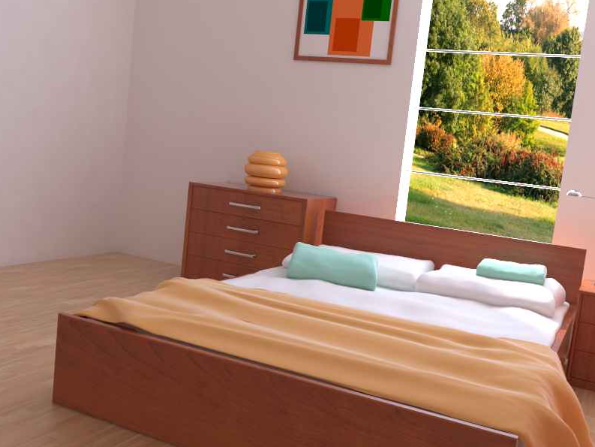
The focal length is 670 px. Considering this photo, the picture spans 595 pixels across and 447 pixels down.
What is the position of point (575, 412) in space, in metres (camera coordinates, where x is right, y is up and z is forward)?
(0.80, -0.54, 1.88)

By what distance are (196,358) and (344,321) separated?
0.56 meters

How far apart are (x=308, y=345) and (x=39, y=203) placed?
286 cm

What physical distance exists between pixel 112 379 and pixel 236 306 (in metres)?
0.48

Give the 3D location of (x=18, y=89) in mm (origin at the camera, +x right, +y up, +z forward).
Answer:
(-1637, 784, 3968)

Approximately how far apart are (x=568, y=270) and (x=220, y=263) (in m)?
1.96

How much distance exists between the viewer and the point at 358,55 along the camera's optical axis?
3980 mm

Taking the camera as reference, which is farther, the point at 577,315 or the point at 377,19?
the point at 377,19

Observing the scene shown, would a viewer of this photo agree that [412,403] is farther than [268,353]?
No

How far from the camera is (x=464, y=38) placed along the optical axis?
5671 mm

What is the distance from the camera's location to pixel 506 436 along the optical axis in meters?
1.52

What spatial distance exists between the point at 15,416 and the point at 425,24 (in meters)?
3.02

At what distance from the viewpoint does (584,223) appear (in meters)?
3.46

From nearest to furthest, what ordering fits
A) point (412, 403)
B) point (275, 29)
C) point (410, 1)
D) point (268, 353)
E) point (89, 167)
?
point (412, 403), point (268, 353), point (410, 1), point (275, 29), point (89, 167)

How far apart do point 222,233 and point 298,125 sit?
83cm

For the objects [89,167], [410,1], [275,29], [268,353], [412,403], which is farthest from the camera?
[89,167]

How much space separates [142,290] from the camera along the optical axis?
12.5 feet

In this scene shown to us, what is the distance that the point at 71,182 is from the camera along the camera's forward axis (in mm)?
4438

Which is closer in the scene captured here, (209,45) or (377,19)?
(377,19)

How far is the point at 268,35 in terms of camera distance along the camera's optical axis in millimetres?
4253

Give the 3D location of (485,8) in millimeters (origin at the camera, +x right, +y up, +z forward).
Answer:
(1598, 1821, 5600)

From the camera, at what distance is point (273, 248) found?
12.6 ft

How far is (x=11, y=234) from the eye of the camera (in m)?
4.08
